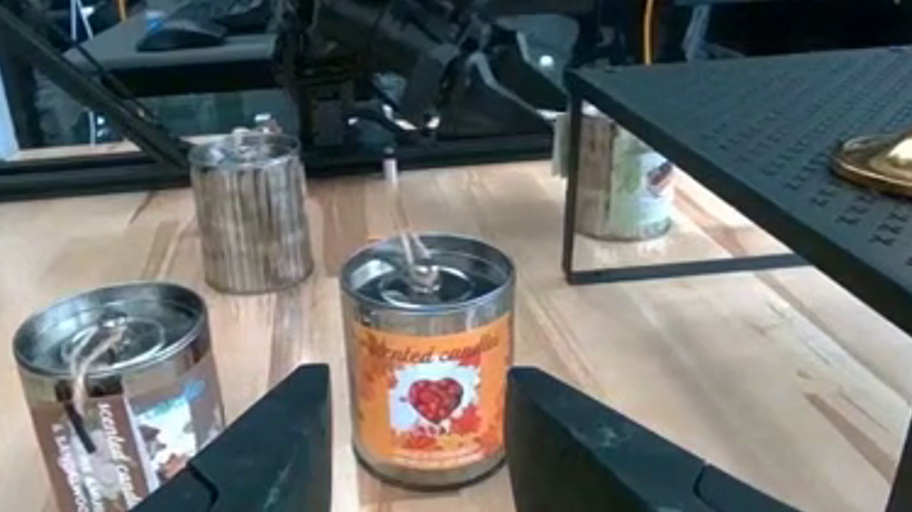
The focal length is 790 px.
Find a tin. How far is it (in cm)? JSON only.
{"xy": [123, 335], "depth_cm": 32.0}
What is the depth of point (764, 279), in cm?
51.9
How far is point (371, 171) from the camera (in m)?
0.79
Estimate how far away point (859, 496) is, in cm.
33.2
